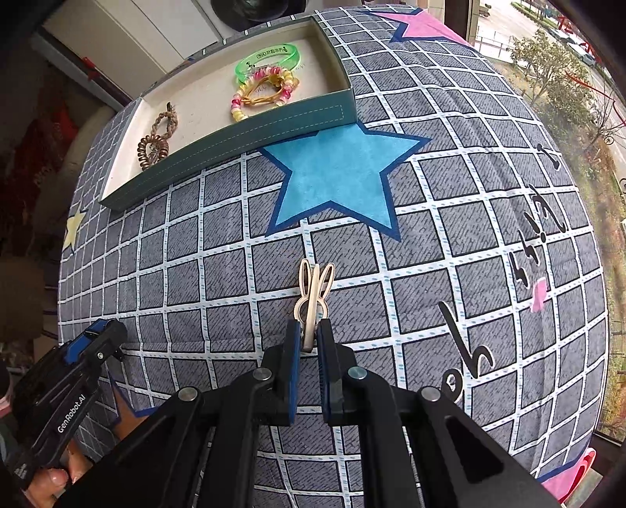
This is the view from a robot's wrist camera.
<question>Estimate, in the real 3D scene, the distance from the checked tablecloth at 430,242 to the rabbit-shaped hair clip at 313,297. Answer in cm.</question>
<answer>approx 7.9 cm</answer>
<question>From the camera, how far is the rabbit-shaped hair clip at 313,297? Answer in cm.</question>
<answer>It's about 13.5 cm away.</answer>
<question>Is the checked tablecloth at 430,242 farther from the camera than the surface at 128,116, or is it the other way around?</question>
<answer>It would be the surface at 128,116.</answer>
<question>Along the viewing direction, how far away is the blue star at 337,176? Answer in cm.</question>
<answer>About 15.8 cm.</answer>
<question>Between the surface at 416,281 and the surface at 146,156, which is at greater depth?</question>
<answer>Probably the surface at 146,156.</answer>
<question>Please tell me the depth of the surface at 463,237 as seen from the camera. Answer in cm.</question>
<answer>The surface at 463,237 sits about 12.8 cm away.</answer>
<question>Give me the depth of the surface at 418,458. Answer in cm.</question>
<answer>It's roughly 4.7 cm from the lens.</answer>
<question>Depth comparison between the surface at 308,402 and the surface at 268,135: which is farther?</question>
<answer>Looks like the surface at 268,135.</answer>
